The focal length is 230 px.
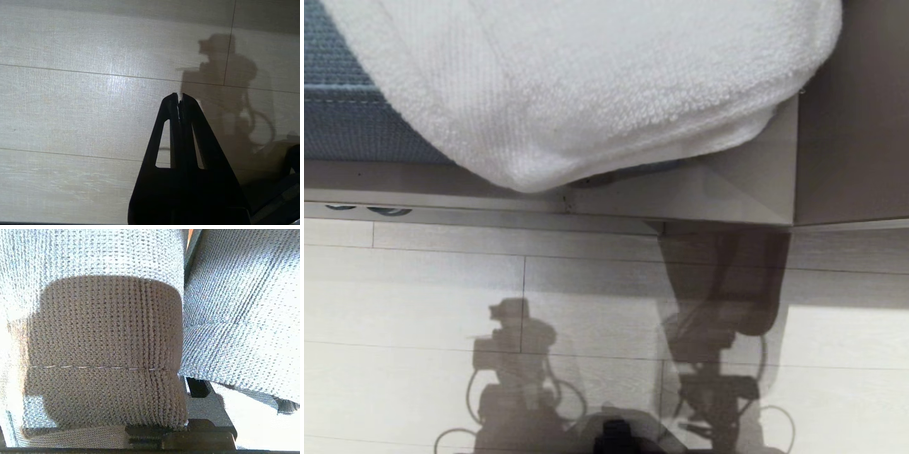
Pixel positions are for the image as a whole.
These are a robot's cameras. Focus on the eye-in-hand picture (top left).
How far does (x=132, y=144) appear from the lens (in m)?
0.535

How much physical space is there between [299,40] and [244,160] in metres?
0.294

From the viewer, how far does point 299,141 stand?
0.519 metres

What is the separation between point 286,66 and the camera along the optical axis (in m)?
0.486

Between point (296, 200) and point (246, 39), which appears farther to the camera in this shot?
point (246, 39)

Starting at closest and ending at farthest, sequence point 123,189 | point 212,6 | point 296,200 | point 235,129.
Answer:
point 296,200 < point 212,6 < point 235,129 < point 123,189

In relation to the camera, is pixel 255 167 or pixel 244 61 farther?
pixel 255 167

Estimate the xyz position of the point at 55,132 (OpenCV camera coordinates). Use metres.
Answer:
(-0.221, 0.047, 0.536)

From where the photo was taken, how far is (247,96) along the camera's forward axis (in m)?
0.503

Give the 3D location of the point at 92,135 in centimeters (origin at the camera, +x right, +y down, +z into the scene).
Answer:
(-13.4, 5.3, 53.4)

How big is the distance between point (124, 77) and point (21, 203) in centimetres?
41.2

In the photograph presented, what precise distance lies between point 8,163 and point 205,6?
1.906ft

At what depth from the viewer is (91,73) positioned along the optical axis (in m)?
0.504

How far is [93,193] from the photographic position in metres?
0.567

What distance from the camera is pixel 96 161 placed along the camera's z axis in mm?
548

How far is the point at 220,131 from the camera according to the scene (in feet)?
1.712

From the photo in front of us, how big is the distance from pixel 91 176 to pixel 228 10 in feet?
1.603
